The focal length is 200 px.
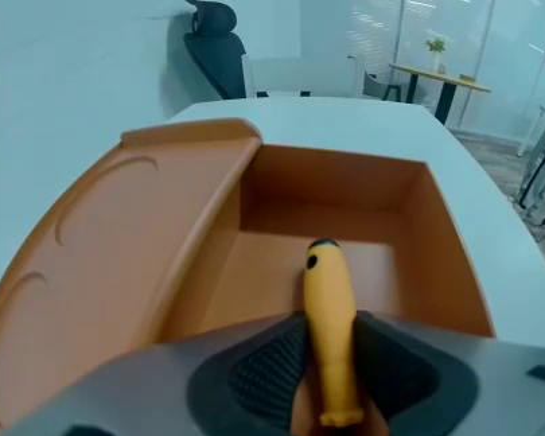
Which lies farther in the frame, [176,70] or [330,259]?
[176,70]

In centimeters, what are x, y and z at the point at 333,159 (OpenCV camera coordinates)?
(4.0, -4.1, 13.1)

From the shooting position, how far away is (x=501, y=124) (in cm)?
147.1

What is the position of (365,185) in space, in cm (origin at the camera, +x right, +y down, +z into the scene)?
(6.8, -2.5, 13.8)

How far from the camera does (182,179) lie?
122 mm

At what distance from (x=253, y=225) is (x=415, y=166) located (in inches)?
5.07

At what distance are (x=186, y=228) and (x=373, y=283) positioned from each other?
114 millimetres

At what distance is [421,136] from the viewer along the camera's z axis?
25.2 centimetres

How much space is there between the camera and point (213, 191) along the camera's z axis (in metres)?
0.108

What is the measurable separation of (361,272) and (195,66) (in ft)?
3.702

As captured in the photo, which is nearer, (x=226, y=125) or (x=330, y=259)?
(x=330, y=259)

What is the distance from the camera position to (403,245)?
0.129 m

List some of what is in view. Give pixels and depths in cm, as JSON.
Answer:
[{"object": "screwdriver", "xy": [330, 302], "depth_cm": 9.7}, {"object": "container", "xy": [335, 194], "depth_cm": 15.3}]

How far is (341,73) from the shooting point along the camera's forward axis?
46.9 cm

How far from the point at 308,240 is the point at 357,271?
0.042 m

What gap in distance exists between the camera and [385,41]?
5.017 ft

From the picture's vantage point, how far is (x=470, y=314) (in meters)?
0.057

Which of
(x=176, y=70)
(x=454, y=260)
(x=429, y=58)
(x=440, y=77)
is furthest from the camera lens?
(x=429, y=58)
